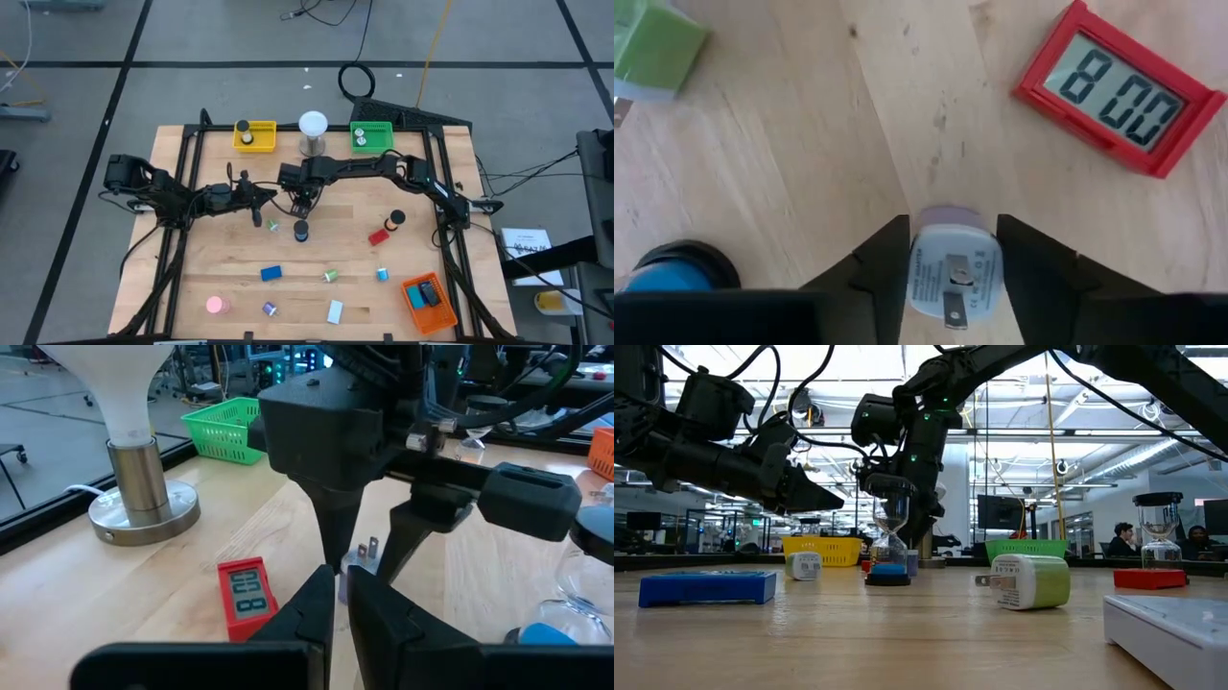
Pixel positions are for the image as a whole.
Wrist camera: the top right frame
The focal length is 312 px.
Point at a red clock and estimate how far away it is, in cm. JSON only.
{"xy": [1118, 100], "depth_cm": 10.9}
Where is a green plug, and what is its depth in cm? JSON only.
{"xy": [654, 48], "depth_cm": 10.5}
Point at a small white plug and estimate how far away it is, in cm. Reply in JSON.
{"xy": [952, 268], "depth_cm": 9.2}
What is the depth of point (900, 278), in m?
0.08
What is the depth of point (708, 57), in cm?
12.5
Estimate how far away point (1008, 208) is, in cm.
12.8
